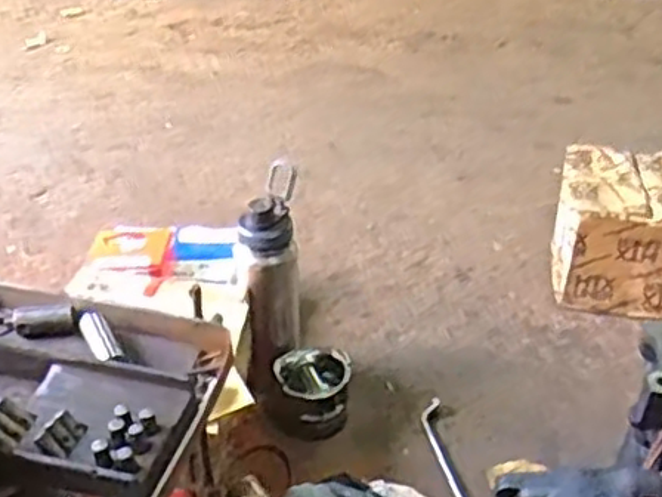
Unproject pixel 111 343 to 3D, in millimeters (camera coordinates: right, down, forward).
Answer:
(-159, 69, 605)

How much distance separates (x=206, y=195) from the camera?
1.497 meters

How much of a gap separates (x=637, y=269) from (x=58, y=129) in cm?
114.9

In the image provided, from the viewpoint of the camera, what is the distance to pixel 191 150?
5.407 ft

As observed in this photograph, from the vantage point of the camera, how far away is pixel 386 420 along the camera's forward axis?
106.4 cm

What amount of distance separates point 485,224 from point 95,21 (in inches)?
51.99

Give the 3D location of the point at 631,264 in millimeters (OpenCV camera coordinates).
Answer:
(433, 22, 1197)

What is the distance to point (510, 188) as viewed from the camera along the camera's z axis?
1.529m

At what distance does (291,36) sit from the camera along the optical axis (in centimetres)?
218.8

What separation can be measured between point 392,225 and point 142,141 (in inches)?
22.33

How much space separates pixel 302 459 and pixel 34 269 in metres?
0.550

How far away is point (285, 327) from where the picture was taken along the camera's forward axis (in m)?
1.061

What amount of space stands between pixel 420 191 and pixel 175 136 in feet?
1.705

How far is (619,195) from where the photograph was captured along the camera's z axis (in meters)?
1.196

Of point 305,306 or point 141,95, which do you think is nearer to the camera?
point 305,306

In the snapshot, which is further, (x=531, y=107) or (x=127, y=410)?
(x=531, y=107)

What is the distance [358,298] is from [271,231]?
31.9 centimetres

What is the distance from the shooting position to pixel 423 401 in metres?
1.104

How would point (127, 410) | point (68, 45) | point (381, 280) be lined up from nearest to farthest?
point (127, 410) < point (381, 280) < point (68, 45)

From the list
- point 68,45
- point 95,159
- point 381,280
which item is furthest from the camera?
point 68,45

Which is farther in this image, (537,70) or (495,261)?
(537,70)

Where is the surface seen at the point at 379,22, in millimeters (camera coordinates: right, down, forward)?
(131, -614, 2258)

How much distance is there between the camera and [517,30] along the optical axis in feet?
7.684
